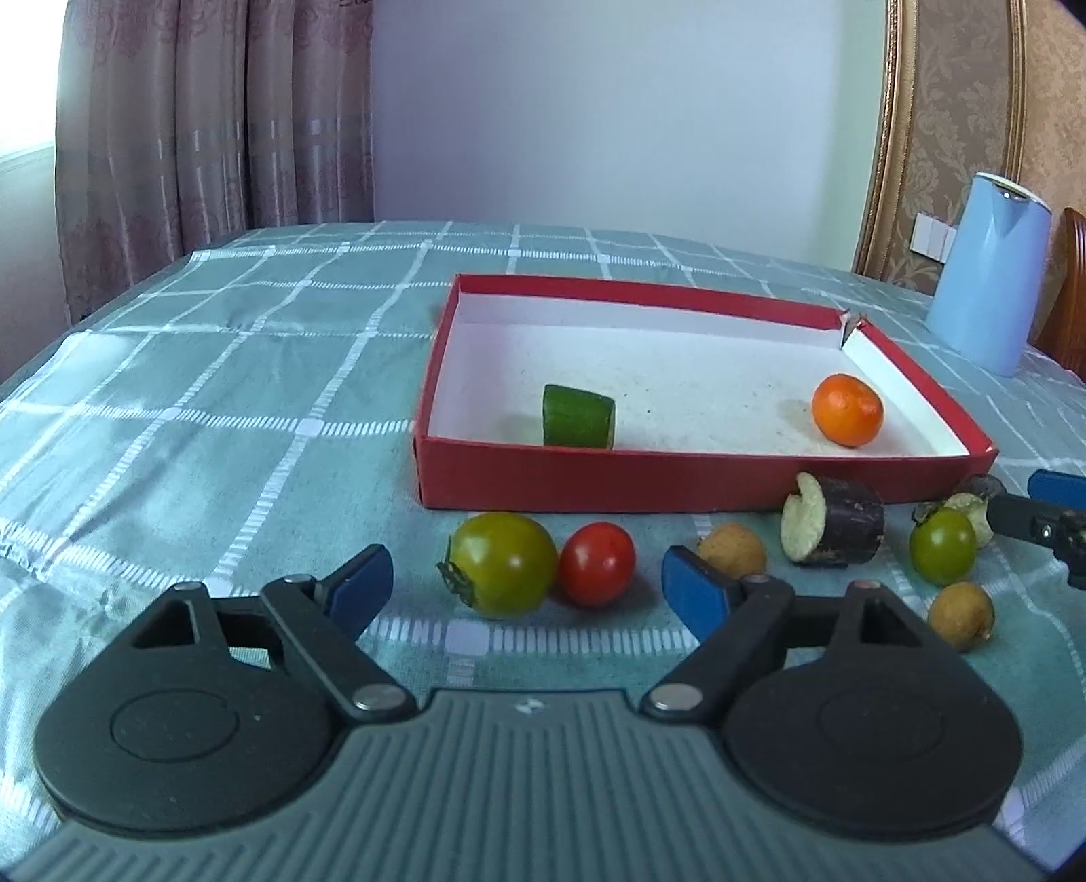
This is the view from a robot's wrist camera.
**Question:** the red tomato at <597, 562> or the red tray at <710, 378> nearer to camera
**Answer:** red tomato

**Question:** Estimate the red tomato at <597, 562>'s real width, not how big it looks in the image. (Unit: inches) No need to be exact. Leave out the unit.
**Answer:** 1

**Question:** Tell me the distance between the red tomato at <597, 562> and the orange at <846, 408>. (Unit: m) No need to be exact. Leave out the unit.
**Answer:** 0.18

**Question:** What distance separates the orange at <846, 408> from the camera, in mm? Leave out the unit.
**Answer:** 238

